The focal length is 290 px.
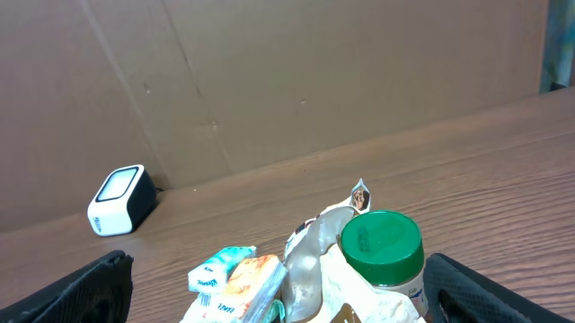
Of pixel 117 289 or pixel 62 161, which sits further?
pixel 62 161

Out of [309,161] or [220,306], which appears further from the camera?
[309,161]

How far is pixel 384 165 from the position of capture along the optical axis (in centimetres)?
49.9

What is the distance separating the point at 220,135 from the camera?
2.028 ft

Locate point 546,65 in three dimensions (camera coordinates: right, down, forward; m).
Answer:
(0.500, -0.180, 0.552)

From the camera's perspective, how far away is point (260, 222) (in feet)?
1.48

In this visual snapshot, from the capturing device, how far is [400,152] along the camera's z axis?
1.724 ft

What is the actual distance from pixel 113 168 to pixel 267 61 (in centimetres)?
42.3

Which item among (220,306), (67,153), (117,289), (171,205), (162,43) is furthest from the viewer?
(67,153)

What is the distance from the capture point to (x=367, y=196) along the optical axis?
0.31 metres

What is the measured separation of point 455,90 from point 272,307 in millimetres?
542

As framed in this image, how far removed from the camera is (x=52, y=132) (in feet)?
2.04

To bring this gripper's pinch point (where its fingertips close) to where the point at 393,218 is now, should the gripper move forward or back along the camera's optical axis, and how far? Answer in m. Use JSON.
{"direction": "forward", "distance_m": 0.160}

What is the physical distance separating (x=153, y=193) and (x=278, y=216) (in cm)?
31.0

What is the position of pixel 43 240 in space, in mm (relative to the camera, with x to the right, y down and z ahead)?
(-516, 171, 616)

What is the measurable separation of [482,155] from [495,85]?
0.22 m

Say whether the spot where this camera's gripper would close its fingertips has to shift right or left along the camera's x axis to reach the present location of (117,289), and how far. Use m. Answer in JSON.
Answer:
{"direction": "left", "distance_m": 0.050}

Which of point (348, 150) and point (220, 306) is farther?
point (348, 150)

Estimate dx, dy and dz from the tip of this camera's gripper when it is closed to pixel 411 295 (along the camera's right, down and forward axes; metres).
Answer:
(0.099, 0.071, 0.130)

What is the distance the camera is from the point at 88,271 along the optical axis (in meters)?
0.07

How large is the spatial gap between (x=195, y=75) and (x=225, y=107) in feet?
0.27

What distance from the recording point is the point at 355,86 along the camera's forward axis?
57.2 cm

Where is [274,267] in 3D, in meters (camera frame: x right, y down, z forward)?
(-0.010, 0.101, 0.274)

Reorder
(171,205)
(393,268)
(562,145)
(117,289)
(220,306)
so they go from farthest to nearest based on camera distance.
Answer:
(171,205)
(562,145)
(220,306)
(393,268)
(117,289)

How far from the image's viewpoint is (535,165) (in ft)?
1.28

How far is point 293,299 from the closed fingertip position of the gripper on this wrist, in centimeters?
19.4

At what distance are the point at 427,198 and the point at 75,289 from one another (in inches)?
15.89
